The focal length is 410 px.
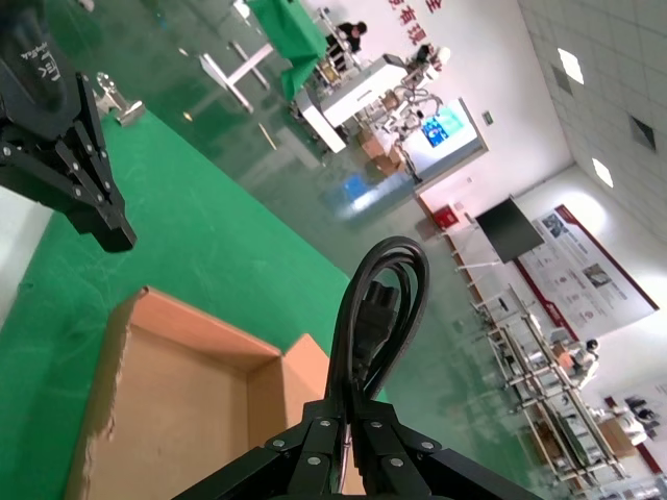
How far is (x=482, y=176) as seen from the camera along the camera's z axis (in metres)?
5.611

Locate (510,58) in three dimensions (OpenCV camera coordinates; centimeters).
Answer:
(224.2, -247.0, 518.8)

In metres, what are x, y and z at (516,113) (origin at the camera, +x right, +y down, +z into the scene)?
(2.400, -1.835, 5.375)

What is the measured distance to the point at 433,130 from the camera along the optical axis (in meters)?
5.482

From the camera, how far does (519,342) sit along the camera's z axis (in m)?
4.437

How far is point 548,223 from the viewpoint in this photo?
16.677 feet

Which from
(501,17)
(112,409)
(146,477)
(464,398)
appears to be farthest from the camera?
(501,17)

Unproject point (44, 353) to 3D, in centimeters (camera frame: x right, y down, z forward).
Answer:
(-22.8, 8.0, 31.6)

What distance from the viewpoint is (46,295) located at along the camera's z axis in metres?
0.344

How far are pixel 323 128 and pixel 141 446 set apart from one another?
158.27 inches

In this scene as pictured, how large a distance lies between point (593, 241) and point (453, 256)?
1662mm

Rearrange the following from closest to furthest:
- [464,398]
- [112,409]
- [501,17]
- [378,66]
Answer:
1. [112,409]
2. [464,398]
3. [378,66]
4. [501,17]

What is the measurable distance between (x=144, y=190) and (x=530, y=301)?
4.879 metres

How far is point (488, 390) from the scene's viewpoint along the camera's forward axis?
379.1cm

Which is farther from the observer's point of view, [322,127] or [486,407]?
[322,127]

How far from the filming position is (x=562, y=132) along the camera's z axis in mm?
5425

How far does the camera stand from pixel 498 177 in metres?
5.599

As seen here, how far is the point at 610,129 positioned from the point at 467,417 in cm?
370.2

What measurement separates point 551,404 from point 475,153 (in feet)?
10.558

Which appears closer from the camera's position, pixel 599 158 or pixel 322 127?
pixel 322 127

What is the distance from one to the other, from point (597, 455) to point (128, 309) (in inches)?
165.41

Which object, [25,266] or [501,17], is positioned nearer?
[25,266]

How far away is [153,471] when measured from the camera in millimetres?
336
